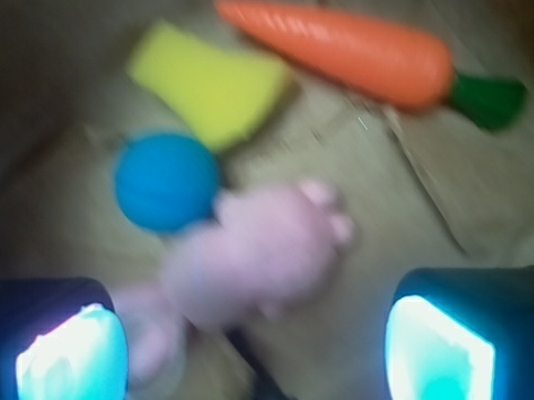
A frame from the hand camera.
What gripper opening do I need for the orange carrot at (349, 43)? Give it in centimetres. roughly 2.9 centimetres
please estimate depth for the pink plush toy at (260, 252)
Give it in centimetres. It's about 12.5 centimetres away.
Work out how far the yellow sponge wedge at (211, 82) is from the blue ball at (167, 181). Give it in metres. Close to 0.043 metres.
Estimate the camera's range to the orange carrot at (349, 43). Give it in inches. Approximately 5.4 inches.
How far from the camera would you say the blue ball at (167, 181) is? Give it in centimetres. Around 13.1 centimetres.
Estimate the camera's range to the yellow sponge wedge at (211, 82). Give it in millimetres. Roughly 142 millimetres.
